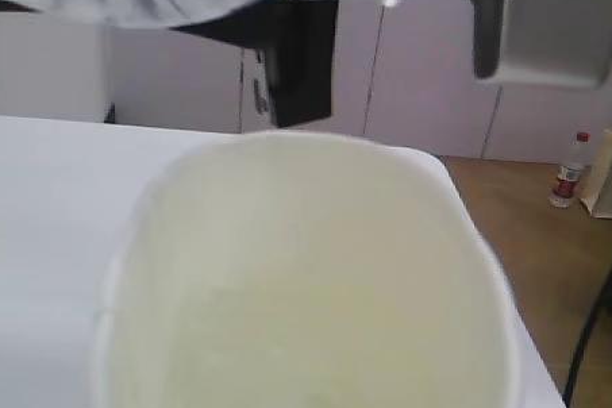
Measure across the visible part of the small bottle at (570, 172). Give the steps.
Actual size ≈ 26.1 cm
Endpoints: (558, 207), (585, 132)
Size in the image = √((585 - 558)² + (207 - 132)²) = 80 px
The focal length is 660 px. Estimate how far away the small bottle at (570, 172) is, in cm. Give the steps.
Depth = focal length · actual size / size in the image = 660 · 26.1 / 80 = 215.3 cm
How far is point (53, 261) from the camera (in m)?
0.36
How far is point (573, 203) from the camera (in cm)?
214.7
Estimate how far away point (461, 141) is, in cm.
231.7
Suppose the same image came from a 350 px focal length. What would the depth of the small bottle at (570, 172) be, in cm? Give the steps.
Depth = focal length · actual size / size in the image = 350 · 26.1 / 80 = 114.2 cm
